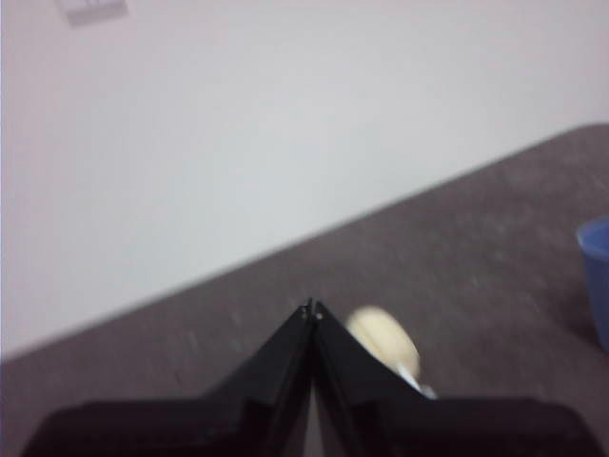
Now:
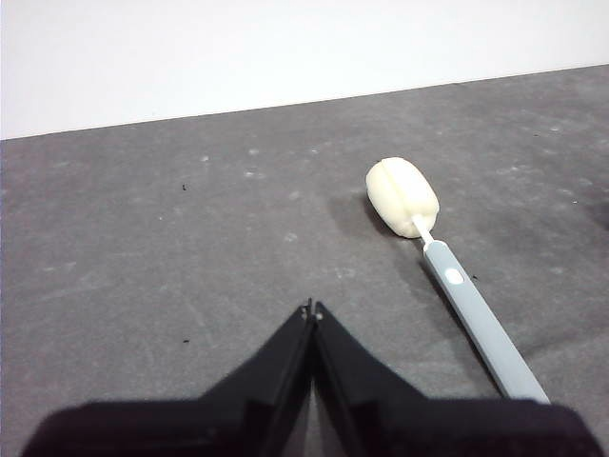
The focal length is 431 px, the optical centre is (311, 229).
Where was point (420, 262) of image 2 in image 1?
hidden
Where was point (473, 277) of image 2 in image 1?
hidden
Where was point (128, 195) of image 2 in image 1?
hidden
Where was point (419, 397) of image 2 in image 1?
on the gripper
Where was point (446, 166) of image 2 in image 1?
[416, 293]
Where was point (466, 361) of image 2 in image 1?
out of view
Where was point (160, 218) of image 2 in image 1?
hidden
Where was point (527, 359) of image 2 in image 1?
out of view
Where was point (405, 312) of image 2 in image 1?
out of view
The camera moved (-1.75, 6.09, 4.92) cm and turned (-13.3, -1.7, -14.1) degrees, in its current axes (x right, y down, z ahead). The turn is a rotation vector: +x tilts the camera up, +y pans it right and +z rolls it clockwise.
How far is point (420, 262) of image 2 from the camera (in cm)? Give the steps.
Same point in image 1: hidden, so can't triangulate
Depth by eye ~ 35.4 cm
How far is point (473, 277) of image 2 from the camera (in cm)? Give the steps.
Same point in image 1: hidden, so can't triangulate
Depth by eye ~ 33.4 cm
